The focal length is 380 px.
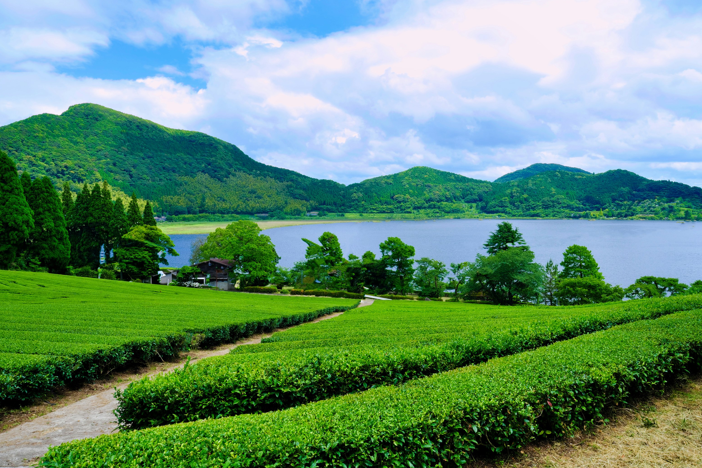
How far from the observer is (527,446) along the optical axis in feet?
15.6

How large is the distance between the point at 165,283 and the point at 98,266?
10.9 m

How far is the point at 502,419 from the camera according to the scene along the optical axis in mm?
4452

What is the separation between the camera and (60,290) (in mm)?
20347

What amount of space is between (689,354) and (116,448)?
8.83 metres

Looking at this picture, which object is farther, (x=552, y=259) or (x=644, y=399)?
(x=552, y=259)

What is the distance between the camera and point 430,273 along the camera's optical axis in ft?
159

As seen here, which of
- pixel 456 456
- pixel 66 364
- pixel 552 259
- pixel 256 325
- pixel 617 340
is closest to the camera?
pixel 456 456

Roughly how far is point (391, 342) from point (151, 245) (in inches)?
1722

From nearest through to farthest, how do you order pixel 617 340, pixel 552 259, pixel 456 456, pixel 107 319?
1. pixel 456 456
2. pixel 617 340
3. pixel 107 319
4. pixel 552 259

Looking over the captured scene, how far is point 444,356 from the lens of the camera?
6881mm

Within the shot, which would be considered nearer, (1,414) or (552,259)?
(1,414)

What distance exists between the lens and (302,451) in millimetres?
3614

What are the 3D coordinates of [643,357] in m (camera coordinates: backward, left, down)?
(-5.91, -4.75, 2.00)

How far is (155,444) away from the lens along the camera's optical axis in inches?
147

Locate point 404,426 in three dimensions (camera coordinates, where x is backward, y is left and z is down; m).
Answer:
(-3.94, -0.57, 2.01)

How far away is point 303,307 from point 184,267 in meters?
33.2

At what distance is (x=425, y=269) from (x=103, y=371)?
139 ft

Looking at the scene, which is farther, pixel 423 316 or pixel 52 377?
pixel 423 316

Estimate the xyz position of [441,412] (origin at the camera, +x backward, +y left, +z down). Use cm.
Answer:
(-421, -102, 200)

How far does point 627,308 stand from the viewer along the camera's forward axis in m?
11.9

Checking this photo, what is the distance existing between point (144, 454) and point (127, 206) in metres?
86.6

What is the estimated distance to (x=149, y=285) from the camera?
101 ft
